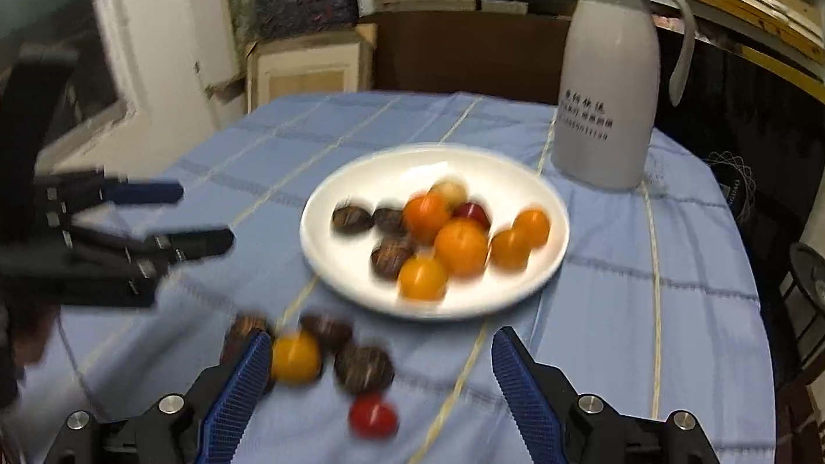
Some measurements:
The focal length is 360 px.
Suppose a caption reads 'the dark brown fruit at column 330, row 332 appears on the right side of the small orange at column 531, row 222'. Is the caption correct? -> no
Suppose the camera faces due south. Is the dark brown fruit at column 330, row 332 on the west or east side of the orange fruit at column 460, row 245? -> east
